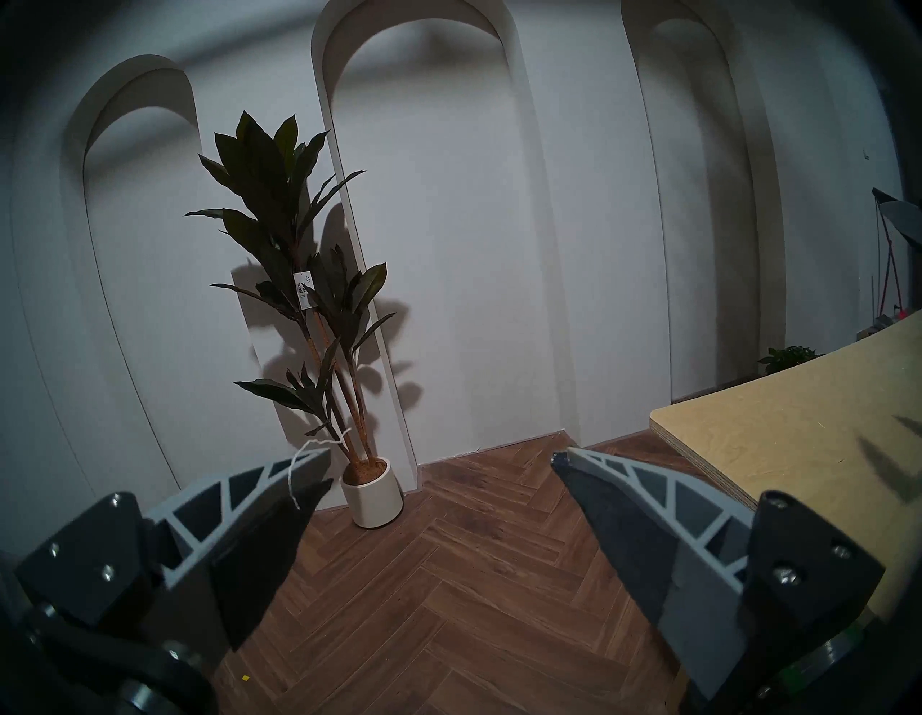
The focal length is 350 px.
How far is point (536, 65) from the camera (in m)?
1.21
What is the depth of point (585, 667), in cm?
72.5
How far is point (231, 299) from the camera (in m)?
1.47
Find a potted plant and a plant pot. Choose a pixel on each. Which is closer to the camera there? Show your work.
Potted plant: pixel (312, 289), depth ~ 119.3 cm
Plant pot: pixel (376, 502), depth ~ 135.7 cm
Depths: 119.3 < 135.7
Closer to the camera: potted plant
